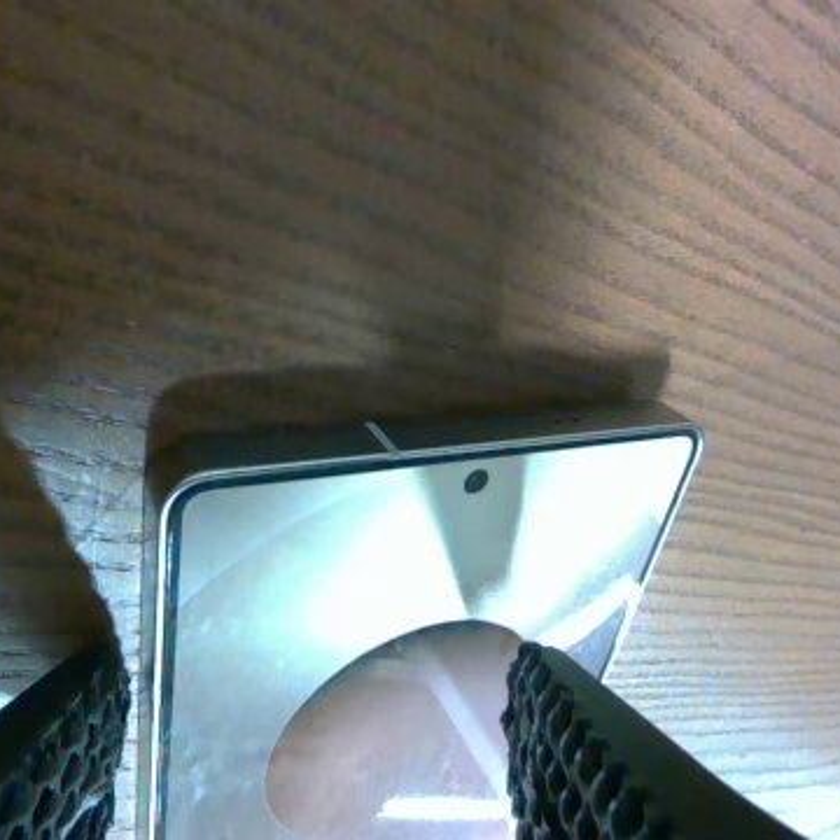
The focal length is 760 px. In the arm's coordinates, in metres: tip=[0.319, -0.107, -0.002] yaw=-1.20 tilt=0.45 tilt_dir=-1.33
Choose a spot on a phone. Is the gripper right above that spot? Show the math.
Phone: pixel (376, 549)
Going straight down, the gripper lands at: (305, 678)
Offset right in the image ≈ 0.008 m
Offset up in the image ≈ 0.018 m
Image right, in the arm's axes = (cos(yaw), sin(yaw)) = (cos(-1.20), sin(-1.20)) = (0.362, -0.932)
Image up, in the arm's axes = (-sin(yaw), cos(yaw)) = (0.932, 0.362)
Move = offset right × image right + offset up × image up = 0.008 × (0.362, -0.932) + 0.018 × (0.932, 0.362) = (0.020, -0.001) m
New position = tip + move = (0.319, -0.107) + (0.020, -0.001) = (0.339, -0.108) m
Length of the move = √(0.020² + (-0.001)²) = 0.02002 m
Lined up (within 0.02 m)? 0.02002 ≥ 0.02, so no
